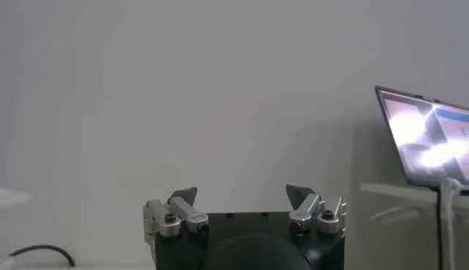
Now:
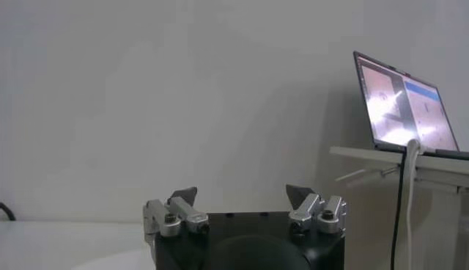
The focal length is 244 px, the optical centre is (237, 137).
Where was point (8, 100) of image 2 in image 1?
[70, 161]
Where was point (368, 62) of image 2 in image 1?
[391, 95]
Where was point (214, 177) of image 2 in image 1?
hidden
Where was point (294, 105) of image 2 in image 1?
[320, 142]
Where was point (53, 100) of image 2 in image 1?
[104, 157]
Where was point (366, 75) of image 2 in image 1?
[390, 108]
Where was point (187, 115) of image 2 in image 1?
[218, 161]
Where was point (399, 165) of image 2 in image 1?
[434, 205]
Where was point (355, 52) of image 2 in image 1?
[376, 87]
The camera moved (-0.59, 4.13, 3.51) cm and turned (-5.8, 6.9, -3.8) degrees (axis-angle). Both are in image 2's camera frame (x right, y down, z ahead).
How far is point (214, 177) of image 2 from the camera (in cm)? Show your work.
In image 1: hidden, so can't triangulate
Estimated depth ≈ 55.7 cm
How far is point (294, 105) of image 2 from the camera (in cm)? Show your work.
In image 1: (320, 142)
Lens distortion: small
With the camera's turn undone = (320, 142) rotated by (5.8, -6.9, 3.8) degrees = (289, 122)
Parallax in y = 122 - 105 = 17 px
Pixels from centre = 122 - 137 = -15 px
Depth = (focal length × move down - pixels from centre × move ahead) / parallax = (244 × 4.13 - (-15) × 3.51) / 17 = (1007.72 - (-52.65)) / 17 = 1060.37 / 17 = 62.4 cm
